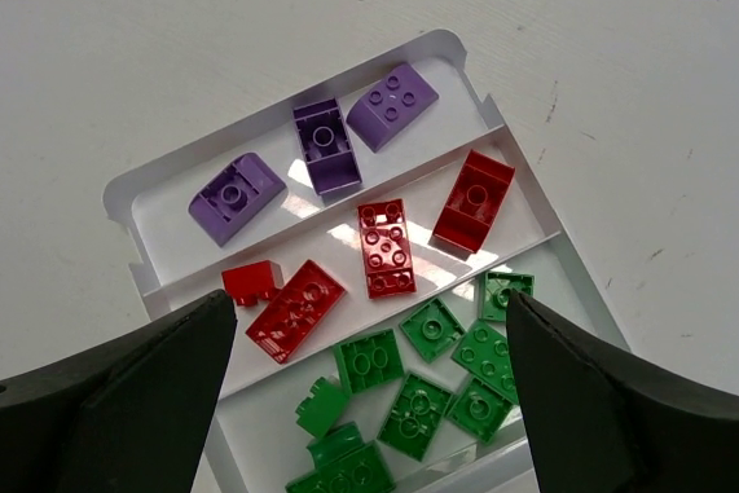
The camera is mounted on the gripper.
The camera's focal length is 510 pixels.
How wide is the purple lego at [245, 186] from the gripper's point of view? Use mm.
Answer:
Looks like 36 mm.
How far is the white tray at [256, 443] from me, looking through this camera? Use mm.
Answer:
Around 339 mm.
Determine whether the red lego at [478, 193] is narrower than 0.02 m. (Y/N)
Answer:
N
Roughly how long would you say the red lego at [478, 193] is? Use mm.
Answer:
It's about 63 mm long.
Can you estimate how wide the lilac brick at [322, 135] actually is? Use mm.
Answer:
Somewhere near 31 mm.
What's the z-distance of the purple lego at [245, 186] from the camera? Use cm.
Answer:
About 34.7 cm from the camera.
